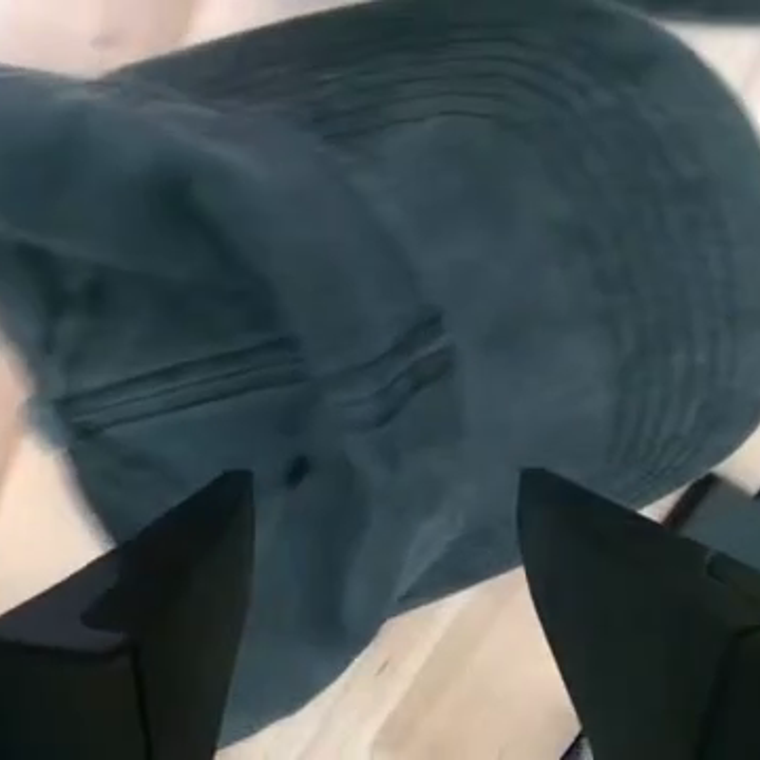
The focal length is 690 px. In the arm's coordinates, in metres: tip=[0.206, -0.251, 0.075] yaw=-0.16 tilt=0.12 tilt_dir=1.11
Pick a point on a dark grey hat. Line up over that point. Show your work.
Dark grey hat: pixel (376, 245)
Spot straight below the gripper: (358, 396)
Gap right in the picture ≈ 0.005 m
Gap up in the picture ≈ 0.038 m
Picture right, in the arm's axes = (cos(yaw), sin(yaw)) = (cos(-0.16), sin(-0.16)) = (0.987, -0.159)
Picture up, in the arm's axes = (-sin(yaw), cos(yaw)) = (0.159, 0.987)
Move = gap right * picture right + gap up * picture up = 0.005 * (0.987, -0.159) + 0.038 * (0.159, 0.987) = (0.011, 0.037) m
New position = tip + move = (0.206, -0.251) + (0.011, 0.037) = (0.217, -0.214) m
Distance to move = sqrt(0.011^2 + 0.037^2) = 0.039 m
Lined up already (within 0.02 m)? 0.039 >= 0.02, so no
